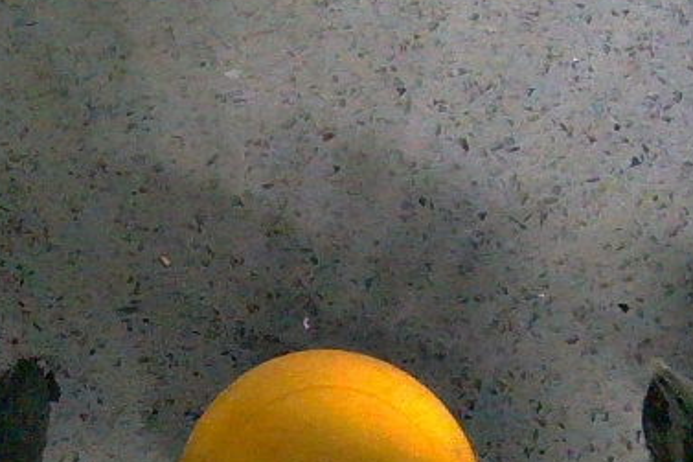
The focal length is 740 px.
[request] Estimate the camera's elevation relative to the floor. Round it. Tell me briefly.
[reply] It's 17 cm up.
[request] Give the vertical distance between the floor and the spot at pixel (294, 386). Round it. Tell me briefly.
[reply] It's 7 cm up.
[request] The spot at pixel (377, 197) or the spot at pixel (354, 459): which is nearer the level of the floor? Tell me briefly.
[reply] The spot at pixel (377, 197) is lower.
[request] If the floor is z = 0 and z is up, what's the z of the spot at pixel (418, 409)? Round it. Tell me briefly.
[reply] It's 7 cm up.
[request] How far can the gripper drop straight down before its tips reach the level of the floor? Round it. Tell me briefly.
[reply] I'd estimate 6 cm.
